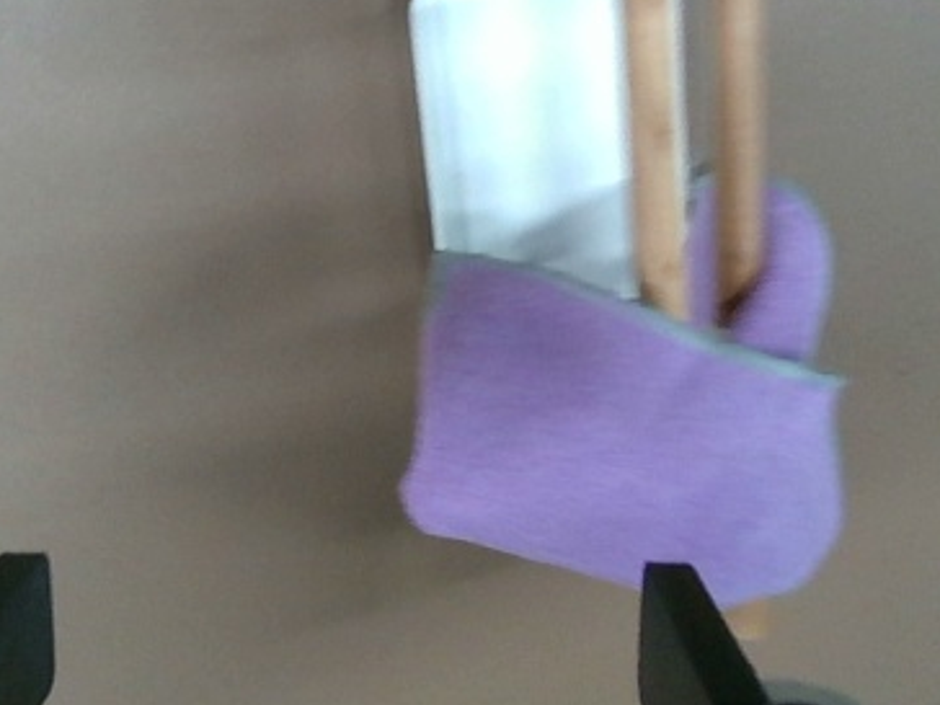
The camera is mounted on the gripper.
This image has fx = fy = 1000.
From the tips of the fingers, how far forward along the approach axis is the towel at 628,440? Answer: Around 117 millimetres
